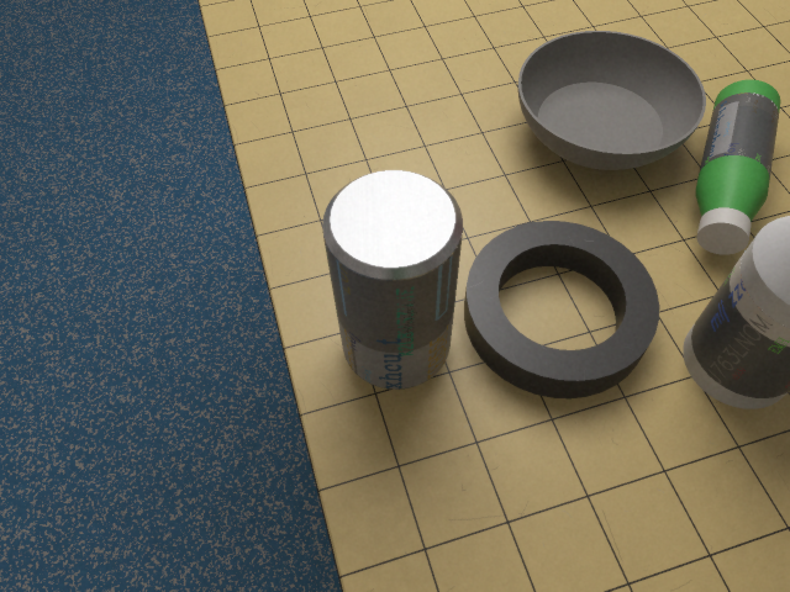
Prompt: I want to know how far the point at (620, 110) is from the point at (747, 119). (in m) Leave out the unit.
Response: 0.091

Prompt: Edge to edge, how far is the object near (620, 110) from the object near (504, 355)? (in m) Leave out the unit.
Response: 0.052

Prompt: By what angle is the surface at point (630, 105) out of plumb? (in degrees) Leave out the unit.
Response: 90

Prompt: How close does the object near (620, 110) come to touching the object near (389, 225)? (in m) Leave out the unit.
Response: 0.141

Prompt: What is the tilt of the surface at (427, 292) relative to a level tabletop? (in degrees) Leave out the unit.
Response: 90

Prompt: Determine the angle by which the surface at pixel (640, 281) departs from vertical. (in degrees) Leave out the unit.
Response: 90

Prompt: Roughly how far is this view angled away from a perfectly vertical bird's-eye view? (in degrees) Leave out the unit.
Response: 33

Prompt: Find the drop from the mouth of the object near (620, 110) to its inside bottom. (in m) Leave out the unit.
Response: 0.033

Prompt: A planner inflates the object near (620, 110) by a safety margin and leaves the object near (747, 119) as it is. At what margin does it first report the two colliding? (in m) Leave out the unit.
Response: 0.012

